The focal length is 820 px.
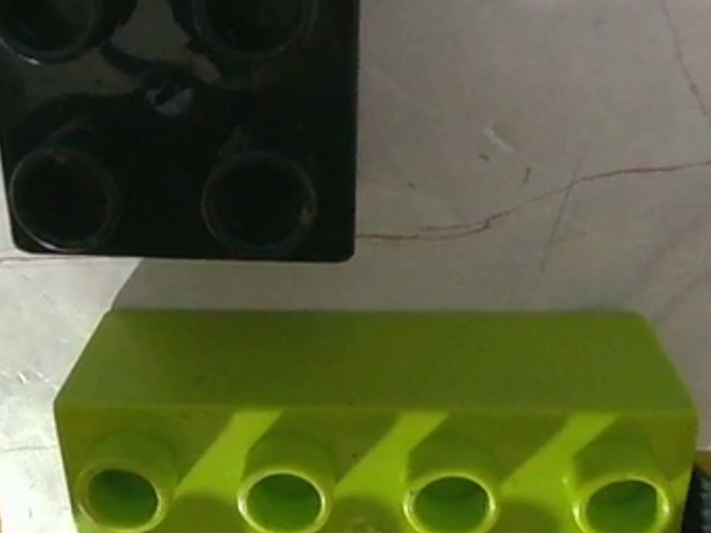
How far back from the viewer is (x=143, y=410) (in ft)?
0.27

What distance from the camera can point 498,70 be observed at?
85mm

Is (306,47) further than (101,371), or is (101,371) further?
(101,371)

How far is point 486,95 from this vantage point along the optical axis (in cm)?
8.6

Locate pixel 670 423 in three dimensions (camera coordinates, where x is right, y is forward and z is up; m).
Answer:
(0.030, 0.081, -0.015)

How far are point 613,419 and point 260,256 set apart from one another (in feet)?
0.12

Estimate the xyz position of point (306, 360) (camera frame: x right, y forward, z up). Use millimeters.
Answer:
(-5, 89, -10)

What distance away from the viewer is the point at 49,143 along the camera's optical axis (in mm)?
66

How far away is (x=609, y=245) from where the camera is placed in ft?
0.31

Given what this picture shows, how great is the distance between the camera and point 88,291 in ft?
0.32

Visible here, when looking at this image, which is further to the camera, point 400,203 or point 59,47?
point 400,203

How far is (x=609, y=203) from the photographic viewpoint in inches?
3.60

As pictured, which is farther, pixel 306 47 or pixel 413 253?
pixel 413 253

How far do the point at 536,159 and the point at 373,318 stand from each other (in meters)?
0.03

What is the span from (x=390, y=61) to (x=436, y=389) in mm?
34

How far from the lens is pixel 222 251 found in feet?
0.23

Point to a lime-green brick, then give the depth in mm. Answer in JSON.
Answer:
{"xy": [375, 408], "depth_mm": 82}
